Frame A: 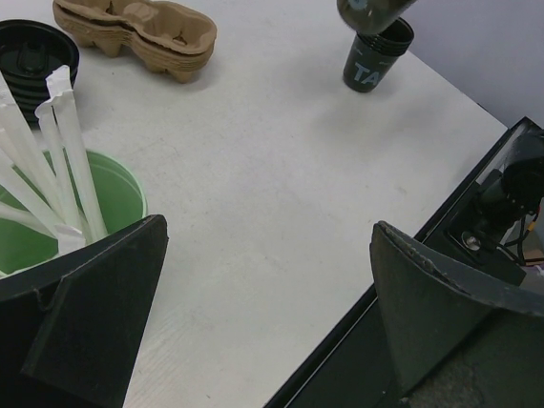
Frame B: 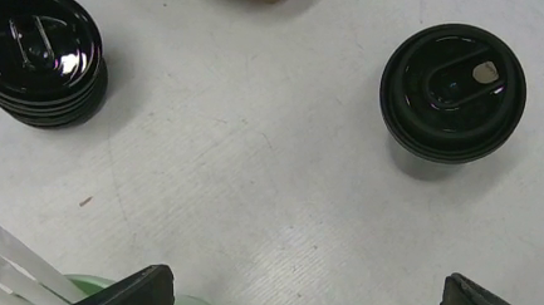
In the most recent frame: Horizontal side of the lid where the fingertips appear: left
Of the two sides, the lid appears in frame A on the left.
